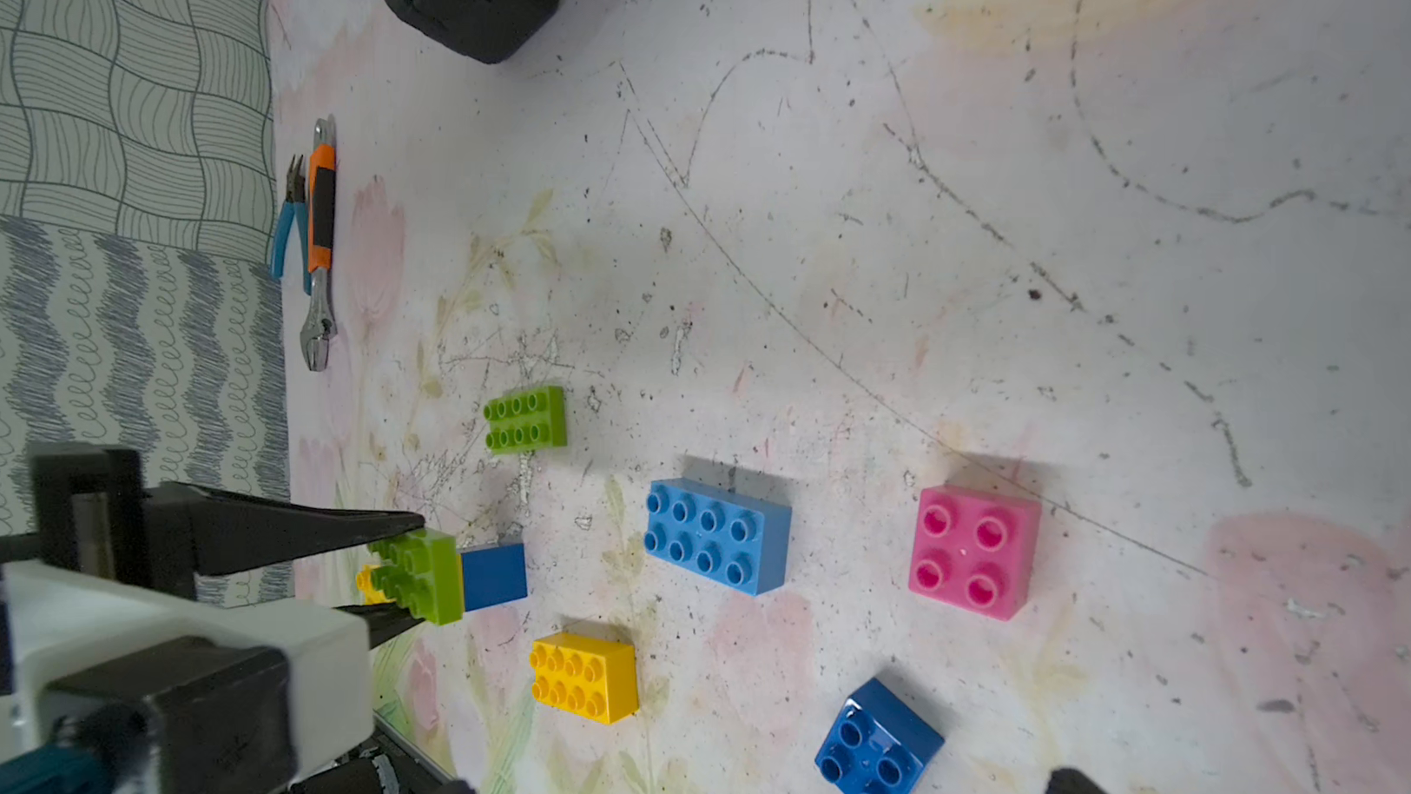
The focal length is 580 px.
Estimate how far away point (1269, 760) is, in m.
0.151
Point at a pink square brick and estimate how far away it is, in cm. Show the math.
Pixel: (979, 529)
Opposite edges: (963, 608), (982, 493)
Size in pixels = √((982 - 963)² + (608 - 493)²) = 117 px
Real size ≈ 3.3 cm
Distance from the camera = focal length · real size / size in pixels = 580 · 3.3 / 117 = 16.4 cm
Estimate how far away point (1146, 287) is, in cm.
16.2
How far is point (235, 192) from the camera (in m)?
0.617
